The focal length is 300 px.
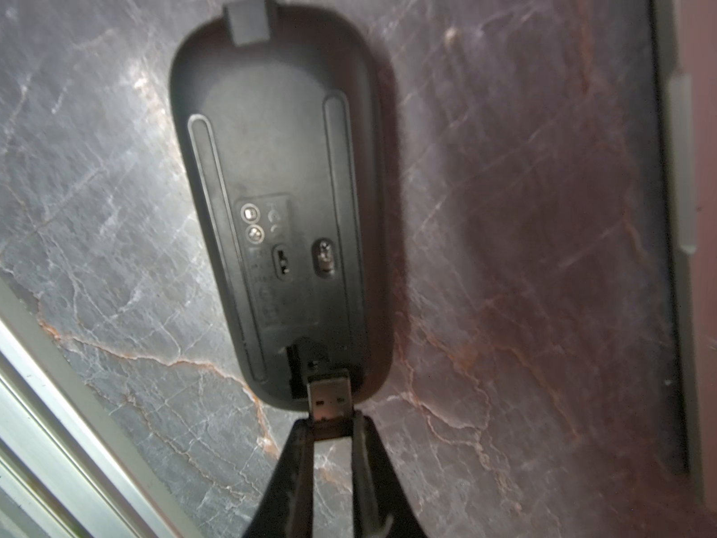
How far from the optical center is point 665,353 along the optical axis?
0.440 ft

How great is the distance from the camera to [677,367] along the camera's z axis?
0.137m

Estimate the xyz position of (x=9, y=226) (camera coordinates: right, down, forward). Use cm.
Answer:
(-12.3, -1.4, 9.4)

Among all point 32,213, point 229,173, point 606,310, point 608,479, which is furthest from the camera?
point 608,479

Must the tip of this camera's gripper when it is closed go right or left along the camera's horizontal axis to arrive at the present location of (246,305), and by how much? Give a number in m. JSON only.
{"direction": "left", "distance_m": 0.024}

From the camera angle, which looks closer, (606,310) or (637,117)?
(637,117)

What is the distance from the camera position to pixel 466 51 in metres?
0.093

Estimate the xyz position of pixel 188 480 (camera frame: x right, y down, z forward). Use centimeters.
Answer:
(-8.0, 9.3, 13.6)

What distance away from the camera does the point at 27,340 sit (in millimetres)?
108

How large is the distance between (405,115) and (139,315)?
0.387 ft

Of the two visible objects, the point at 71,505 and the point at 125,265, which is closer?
the point at 125,265

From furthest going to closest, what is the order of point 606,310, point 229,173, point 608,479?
point 608,479
point 606,310
point 229,173

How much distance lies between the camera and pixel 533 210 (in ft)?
0.362

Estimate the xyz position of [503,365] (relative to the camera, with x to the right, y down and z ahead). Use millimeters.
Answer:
(58, 37, 130)

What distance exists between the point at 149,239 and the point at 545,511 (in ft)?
0.699

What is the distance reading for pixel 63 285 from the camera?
10.3 cm

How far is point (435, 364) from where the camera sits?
12.7 cm

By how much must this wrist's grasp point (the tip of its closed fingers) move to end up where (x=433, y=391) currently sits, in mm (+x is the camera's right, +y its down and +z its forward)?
(39, -1, 35)

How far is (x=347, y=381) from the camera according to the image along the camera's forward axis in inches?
3.57

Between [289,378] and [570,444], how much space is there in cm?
13.4

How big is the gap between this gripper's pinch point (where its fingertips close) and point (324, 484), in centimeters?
6.7

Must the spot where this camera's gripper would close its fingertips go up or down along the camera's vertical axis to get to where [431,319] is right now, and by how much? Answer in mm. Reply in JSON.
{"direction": "up", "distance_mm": 30}

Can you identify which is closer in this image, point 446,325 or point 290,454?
point 290,454

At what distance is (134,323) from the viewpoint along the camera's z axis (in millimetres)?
110

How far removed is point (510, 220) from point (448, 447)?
9.6 cm

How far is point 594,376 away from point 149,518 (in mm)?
214

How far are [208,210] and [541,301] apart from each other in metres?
0.120
